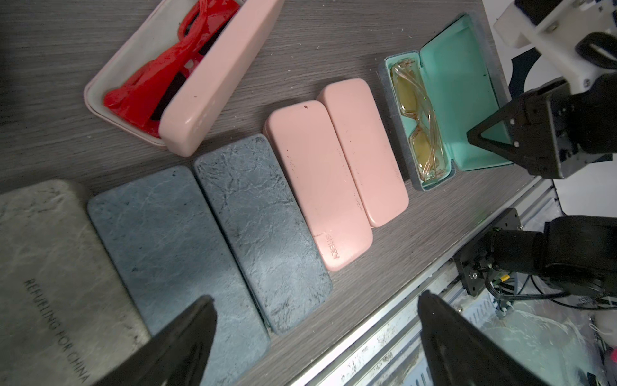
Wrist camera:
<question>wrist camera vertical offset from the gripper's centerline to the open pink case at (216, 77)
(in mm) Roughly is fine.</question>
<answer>up: 84 millimetres</answer>
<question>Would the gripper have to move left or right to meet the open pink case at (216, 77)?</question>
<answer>left</answer>
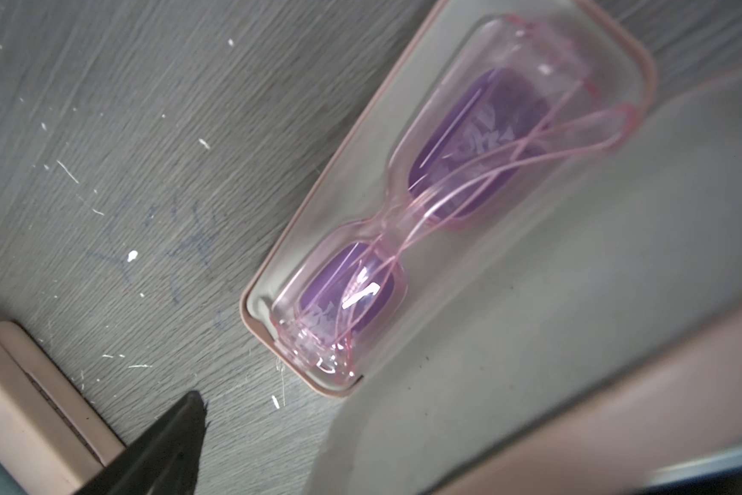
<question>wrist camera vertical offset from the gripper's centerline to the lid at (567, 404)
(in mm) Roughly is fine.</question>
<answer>down: 28 millimetres</answer>
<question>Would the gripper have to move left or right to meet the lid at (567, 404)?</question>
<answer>right</answer>
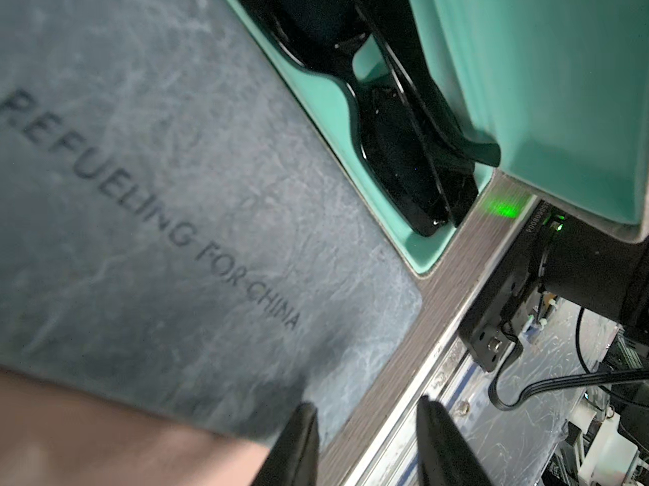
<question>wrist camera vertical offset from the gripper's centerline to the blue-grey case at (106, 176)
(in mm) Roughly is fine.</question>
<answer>up: 72 millimetres</answer>
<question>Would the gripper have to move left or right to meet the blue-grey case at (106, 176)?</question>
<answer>left</answer>
